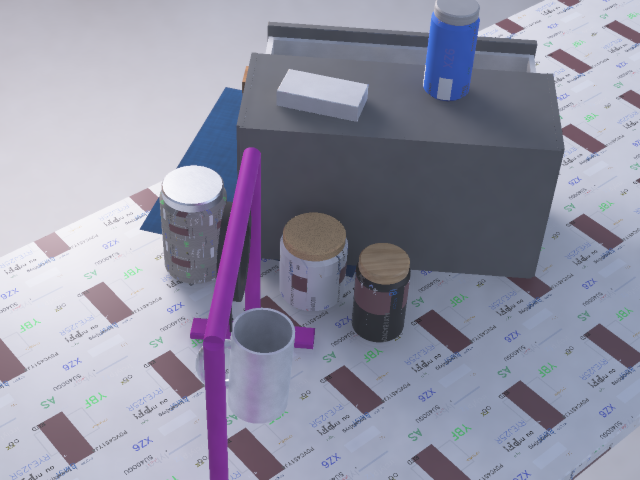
Verify: the jar at pixel <191, 222> has smaller depth from the camera than the spot at <559, 40>. Yes or no?
Yes.
Measure the straight-line distance from the jar at pixel <191, 222> to the spot at <430, 325>. Measure in cm.
34 centimetres.
Give me the depth of the spot at <353, 147>. Measure in cm.
141 centimetres.
How far from the camera would you say the spot at <127, 45> is, in cm?
344 centimetres.
Check whether the spot at <209, 410> lies at a greater depth than the spot at <34, 475>. Yes or no?
No.
